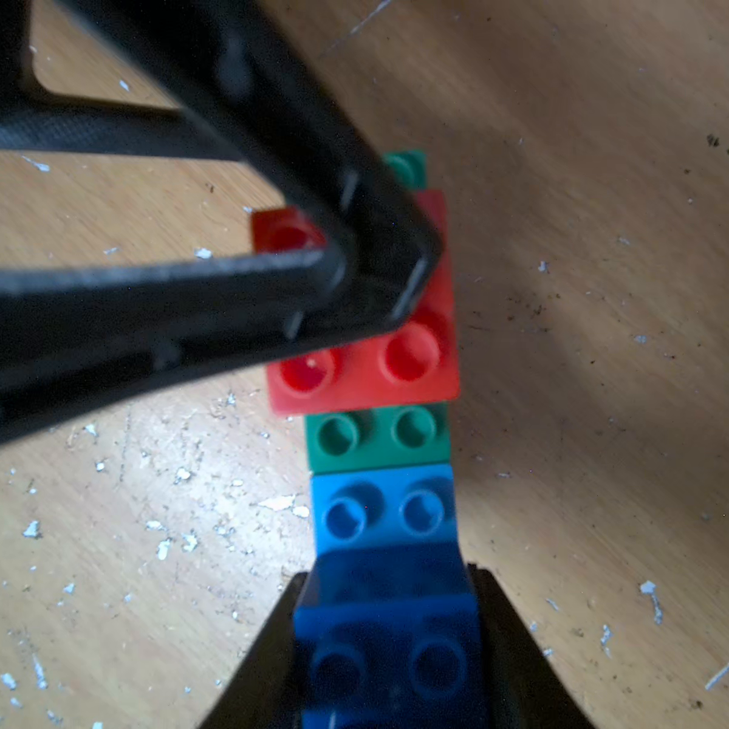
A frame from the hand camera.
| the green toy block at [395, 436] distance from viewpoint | 8.4 cm. |
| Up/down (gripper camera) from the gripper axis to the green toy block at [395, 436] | Up. |
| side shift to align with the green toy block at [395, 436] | Right by 0.3 cm. |
